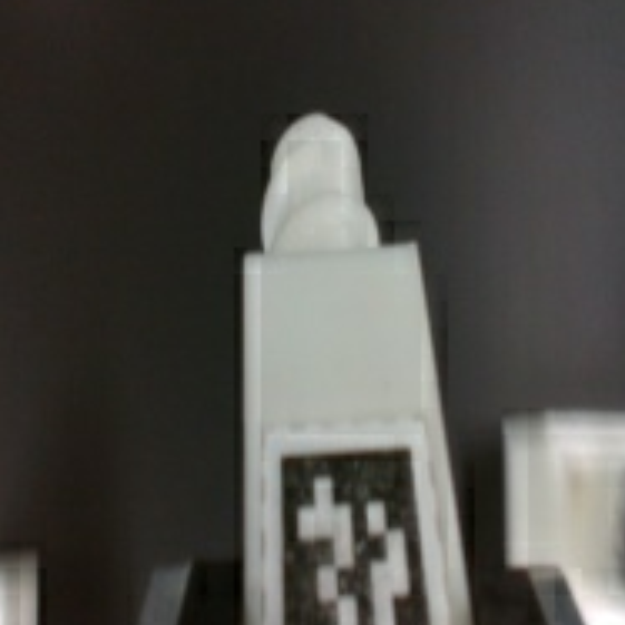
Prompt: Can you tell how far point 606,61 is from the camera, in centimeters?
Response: 24.1

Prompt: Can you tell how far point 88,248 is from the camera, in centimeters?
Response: 20.4

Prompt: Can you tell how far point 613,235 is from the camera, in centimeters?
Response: 23.3

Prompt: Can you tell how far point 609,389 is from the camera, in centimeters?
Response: 22.6

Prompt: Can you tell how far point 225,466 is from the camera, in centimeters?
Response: 20.3

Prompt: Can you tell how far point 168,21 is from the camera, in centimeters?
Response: 21.7

